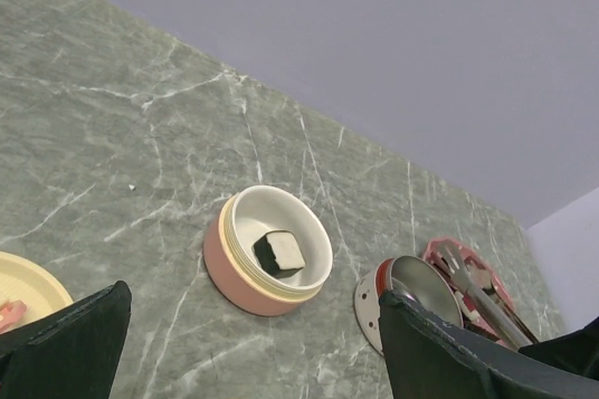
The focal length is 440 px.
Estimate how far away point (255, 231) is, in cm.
43.0
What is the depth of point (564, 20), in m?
0.580
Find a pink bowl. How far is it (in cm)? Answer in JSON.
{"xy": [233, 273], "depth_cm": 36.6}
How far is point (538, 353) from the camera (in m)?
0.429
